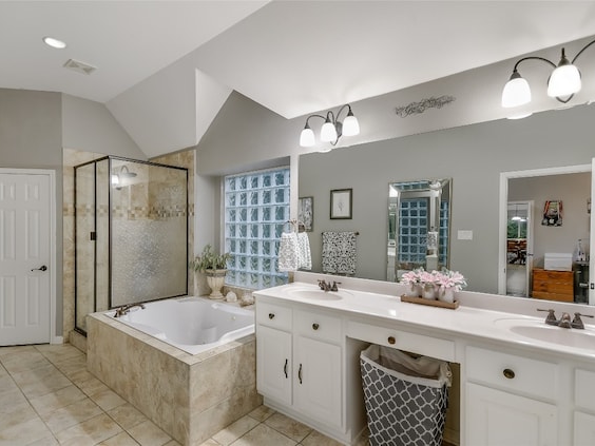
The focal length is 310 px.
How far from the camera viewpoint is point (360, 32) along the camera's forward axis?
6.15ft

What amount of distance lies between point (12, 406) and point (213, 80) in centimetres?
304

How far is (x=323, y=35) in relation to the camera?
6.38 feet

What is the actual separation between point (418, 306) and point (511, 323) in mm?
462

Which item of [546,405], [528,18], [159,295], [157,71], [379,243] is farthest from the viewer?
[159,295]

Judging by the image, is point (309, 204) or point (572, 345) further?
point (309, 204)

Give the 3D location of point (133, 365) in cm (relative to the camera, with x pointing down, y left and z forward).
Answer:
(104, 120, 222)

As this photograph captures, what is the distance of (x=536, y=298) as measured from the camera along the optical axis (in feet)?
5.65

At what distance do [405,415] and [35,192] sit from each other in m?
4.05

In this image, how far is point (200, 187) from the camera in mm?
3634

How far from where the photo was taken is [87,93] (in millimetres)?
3341

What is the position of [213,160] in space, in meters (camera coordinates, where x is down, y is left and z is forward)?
(-0.70, 0.94, 3.42)

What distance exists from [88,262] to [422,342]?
344 centimetres

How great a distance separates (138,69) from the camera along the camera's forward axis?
280cm

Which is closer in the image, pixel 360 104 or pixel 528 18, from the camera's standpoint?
pixel 528 18

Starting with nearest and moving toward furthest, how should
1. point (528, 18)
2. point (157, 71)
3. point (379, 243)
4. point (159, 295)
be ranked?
1. point (528, 18)
2. point (379, 243)
3. point (157, 71)
4. point (159, 295)

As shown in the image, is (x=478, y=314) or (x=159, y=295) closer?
(x=478, y=314)

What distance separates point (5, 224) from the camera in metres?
3.18

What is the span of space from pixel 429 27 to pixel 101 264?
11.3 feet

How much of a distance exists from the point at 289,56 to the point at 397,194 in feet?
4.04

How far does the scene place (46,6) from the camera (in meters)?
1.97

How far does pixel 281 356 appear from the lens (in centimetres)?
207

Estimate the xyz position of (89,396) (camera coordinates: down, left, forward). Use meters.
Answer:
(1.34, 1.60, 2.31)
